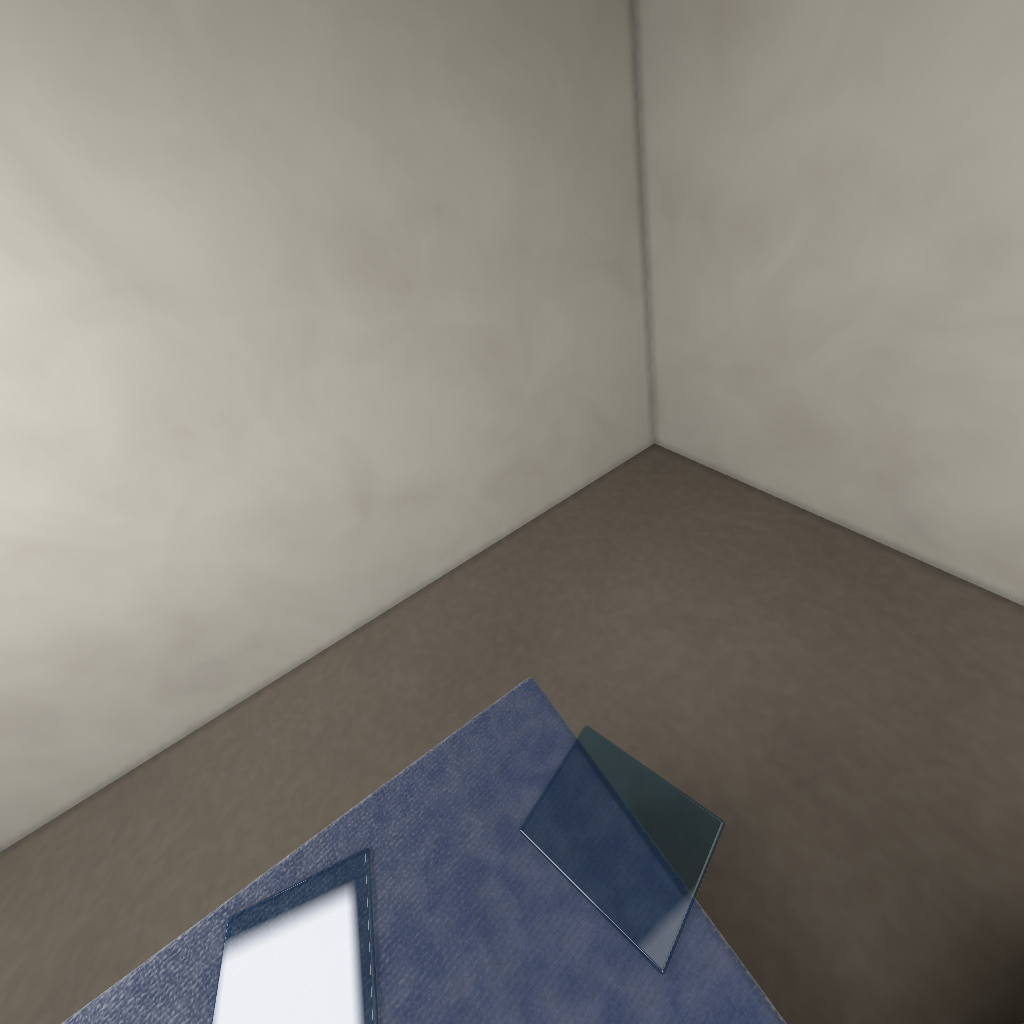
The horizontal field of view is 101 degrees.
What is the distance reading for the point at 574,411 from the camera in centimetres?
205.1

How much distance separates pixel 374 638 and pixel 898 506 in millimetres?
2132

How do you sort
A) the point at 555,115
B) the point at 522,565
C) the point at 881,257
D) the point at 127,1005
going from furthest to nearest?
the point at 522,565 > the point at 555,115 > the point at 881,257 > the point at 127,1005

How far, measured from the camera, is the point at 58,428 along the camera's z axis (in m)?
1.149

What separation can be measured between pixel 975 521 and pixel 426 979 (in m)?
1.844

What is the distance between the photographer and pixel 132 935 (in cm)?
128.5

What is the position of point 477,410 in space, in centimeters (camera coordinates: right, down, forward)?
(-14.6, -43.0, 177.8)

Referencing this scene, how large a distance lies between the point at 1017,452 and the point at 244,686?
9.151ft

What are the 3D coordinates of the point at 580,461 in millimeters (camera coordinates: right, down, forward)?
(364, -268, 2229)

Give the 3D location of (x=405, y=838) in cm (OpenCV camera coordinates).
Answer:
(-16.2, 49.7, 63.9)

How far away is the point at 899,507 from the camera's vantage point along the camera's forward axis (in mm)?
1494

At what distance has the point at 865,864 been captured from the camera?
100.4 cm

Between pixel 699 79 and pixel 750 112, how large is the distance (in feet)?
0.724

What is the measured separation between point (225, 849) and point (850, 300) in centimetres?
268.5

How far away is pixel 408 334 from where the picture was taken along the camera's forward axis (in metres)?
1.499

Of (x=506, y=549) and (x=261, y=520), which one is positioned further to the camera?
(x=506, y=549)

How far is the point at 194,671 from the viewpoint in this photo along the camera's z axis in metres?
1.668

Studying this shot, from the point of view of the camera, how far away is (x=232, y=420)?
1.347 m

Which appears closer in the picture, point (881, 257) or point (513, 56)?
point (881, 257)

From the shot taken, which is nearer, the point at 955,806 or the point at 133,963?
the point at 955,806

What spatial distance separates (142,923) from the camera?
130.2cm

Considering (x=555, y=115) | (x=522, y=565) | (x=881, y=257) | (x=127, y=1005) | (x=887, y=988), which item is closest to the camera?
(x=127, y=1005)

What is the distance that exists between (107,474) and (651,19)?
2.231m
